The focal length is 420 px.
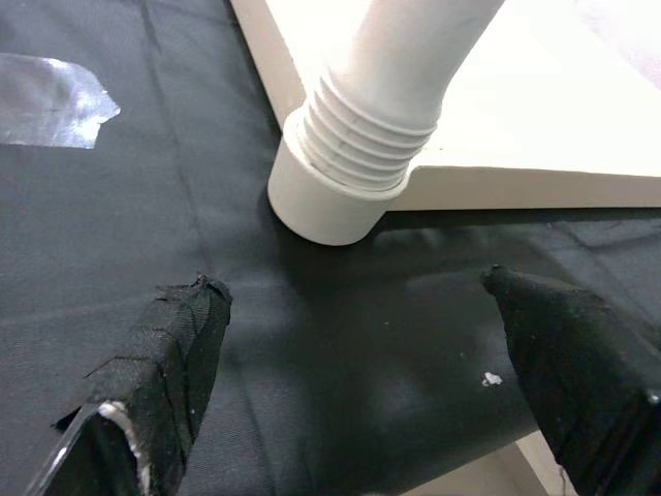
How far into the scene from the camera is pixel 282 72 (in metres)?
0.225

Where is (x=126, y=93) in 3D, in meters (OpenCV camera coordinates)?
(-0.101, -0.074, 0.205)

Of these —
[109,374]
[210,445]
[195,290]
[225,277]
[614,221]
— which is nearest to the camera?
[109,374]

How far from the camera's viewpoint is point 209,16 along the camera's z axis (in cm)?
26.8

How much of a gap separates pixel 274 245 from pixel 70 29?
15.6cm

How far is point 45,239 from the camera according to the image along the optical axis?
0.494 ft

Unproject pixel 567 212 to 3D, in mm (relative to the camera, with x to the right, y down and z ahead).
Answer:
(179, -25, 321)

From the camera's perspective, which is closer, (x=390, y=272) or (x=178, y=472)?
(x=178, y=472)

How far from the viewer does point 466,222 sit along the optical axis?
0.258 metres

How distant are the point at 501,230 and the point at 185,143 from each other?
196 mm

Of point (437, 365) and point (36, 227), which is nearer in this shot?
point (36, 227)

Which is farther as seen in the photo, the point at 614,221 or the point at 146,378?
the point at 614,221

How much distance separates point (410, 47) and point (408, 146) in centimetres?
3.7

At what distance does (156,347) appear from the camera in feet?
0.218

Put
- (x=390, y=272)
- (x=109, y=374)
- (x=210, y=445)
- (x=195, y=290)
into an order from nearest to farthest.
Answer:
(x=109, y=374)
(x=195, y=290)
(x=210, y=445)
(x=390, y=272)

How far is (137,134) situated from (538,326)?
0.184 meters

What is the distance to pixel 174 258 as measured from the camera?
16.5 centimetres

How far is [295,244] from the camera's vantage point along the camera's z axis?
0.194 meters

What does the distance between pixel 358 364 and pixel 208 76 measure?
0.176m

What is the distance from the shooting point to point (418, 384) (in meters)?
0.181

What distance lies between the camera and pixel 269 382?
0.154 meters

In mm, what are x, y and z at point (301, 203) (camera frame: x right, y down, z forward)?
(-14, -19, 185)
